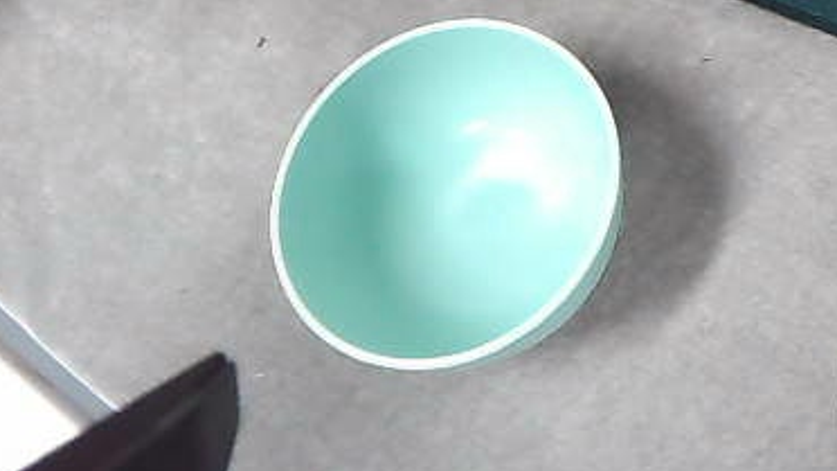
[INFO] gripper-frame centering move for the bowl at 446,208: 3.6 cm to the left, 9.0 cm down.
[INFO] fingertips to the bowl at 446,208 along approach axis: 24.1 cm.
